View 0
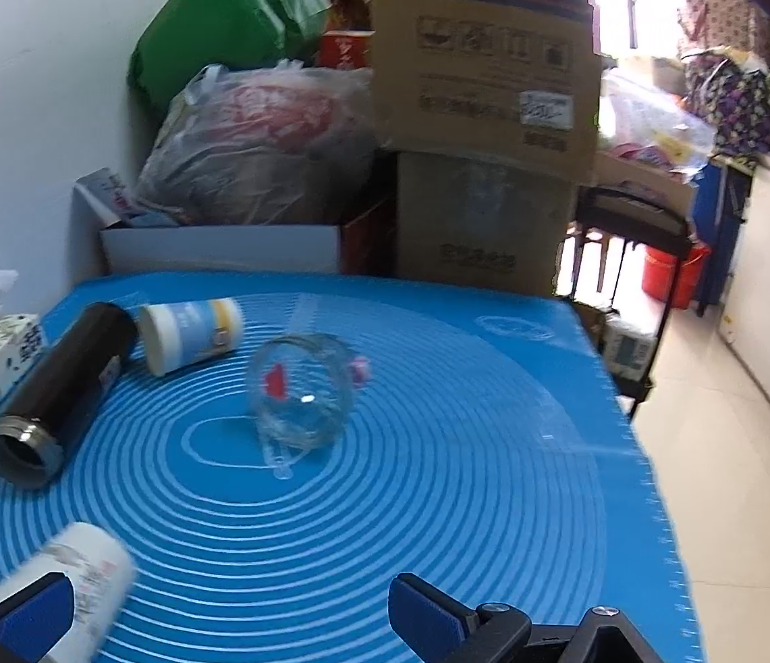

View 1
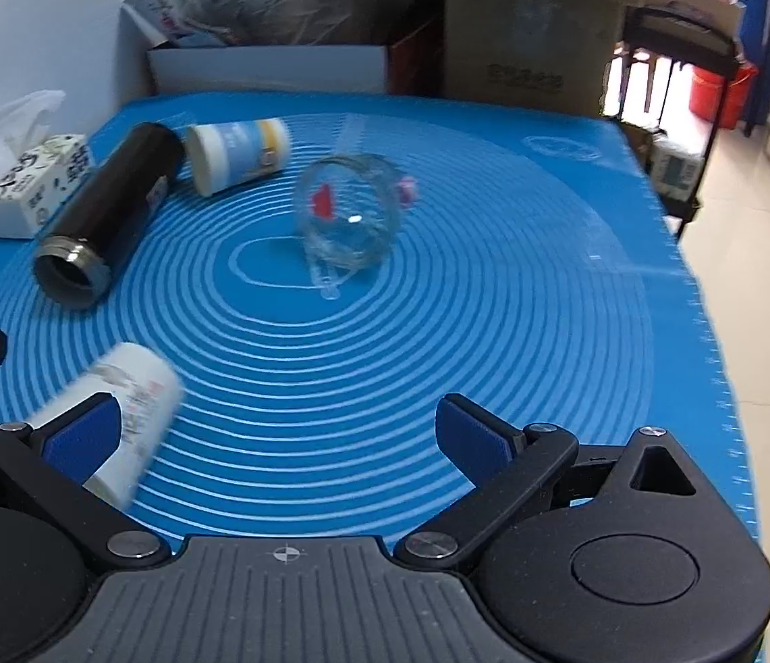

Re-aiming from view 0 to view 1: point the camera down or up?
down
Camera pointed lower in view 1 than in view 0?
yes
